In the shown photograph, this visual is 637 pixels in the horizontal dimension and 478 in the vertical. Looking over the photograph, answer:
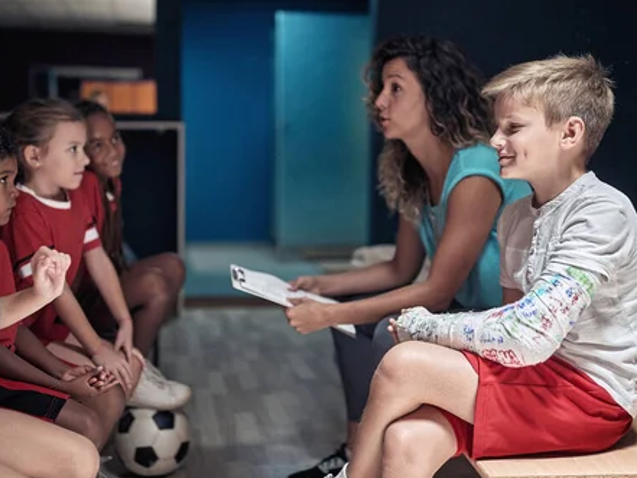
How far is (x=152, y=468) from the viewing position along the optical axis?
213cm

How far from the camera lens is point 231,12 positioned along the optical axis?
6.84m

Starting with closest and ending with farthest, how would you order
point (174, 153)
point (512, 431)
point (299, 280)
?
point (512, 431) < point (299, 280) < point (174, 153)

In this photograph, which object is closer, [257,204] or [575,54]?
[575,54]

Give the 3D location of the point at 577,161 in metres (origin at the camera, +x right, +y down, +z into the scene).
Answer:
(0.45, -0.13, 1.50)

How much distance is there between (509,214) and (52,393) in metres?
0.94

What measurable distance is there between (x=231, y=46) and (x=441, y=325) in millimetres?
5842

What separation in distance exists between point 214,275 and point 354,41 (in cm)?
211

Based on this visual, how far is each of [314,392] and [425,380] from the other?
1646mm

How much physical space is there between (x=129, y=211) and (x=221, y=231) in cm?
257

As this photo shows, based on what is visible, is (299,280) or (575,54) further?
(299,280)

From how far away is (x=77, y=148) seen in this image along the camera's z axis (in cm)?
197

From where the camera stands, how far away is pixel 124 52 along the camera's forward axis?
39.1 feet

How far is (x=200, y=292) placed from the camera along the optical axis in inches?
193

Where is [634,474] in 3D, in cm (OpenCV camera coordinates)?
(48, 36, 134)

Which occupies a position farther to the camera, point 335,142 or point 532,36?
point 335,142

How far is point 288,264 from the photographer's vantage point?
6234 mm

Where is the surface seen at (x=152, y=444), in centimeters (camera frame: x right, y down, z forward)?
(-41, 51, 212)

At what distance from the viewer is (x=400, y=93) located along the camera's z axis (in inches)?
81.0

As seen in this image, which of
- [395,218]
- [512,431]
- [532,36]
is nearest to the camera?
[512,431]

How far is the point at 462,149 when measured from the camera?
1990mm

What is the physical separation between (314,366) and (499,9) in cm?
185

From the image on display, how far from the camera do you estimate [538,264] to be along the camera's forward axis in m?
1.46
